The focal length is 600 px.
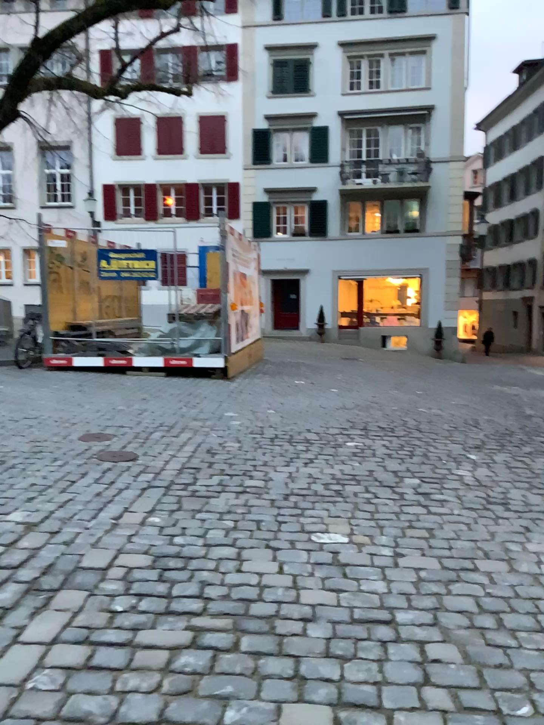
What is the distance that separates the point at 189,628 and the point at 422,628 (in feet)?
2.99

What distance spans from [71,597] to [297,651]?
40.1 inches

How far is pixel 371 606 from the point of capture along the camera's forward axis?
2525 mm

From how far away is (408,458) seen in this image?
480 cm

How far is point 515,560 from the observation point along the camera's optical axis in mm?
2973

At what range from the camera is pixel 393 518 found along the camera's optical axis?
11.6 ft

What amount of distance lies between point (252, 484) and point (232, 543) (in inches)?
39.4

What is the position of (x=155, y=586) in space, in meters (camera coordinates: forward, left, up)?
(2.67, 0.51, -1.03)

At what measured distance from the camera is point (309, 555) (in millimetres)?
3018

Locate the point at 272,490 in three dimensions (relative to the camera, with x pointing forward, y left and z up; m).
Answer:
(4.02, -0.01, -0.91)

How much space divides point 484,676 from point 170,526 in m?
1.82

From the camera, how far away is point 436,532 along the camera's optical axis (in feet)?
10.9

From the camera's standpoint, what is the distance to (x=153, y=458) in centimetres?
462

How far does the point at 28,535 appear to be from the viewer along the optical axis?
317cm

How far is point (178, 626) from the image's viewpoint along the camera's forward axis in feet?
7.73

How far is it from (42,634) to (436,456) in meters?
3.41

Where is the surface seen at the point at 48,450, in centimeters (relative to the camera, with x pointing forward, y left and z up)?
(475, 177, -76)
